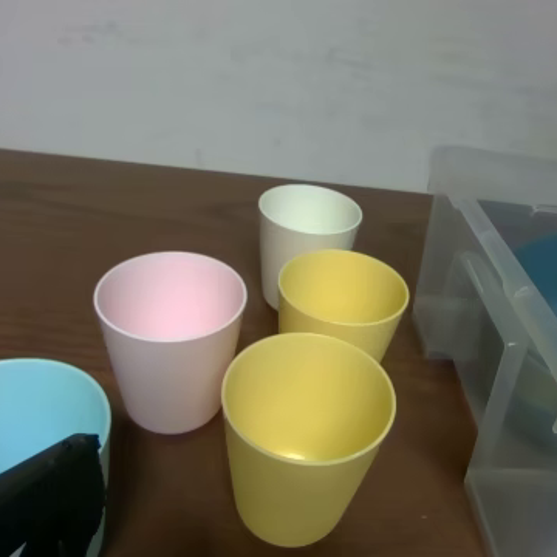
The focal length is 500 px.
Operator: If the picture were rotated 90 degrees clockwise, would the white cup located at (310, 215) appear below or above the pink cup located at (169, 299)?
Robot: below
Operator: With zero at the image's left edge, would a horizontal ruler reading at the blue cup located at (0, 409) exceed one at the white cup located at (310, 215)?
Robot: no
Operator: Which direction, right or left as seen by the camera, moves the blue cup located at (0, 409) horizontally farther from the pink cup located at (169, 299)?
Robot: left
